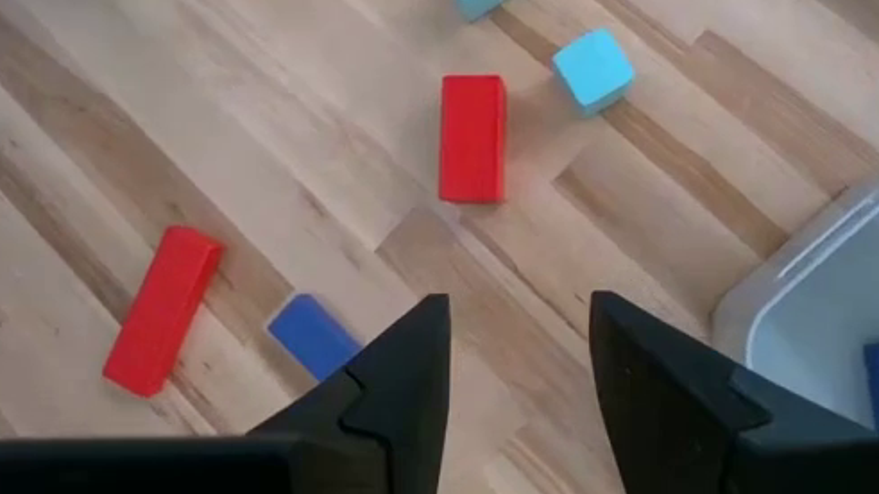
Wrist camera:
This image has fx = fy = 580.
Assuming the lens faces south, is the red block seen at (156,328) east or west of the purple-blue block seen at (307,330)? East
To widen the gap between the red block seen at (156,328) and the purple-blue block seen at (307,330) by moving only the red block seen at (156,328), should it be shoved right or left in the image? Left
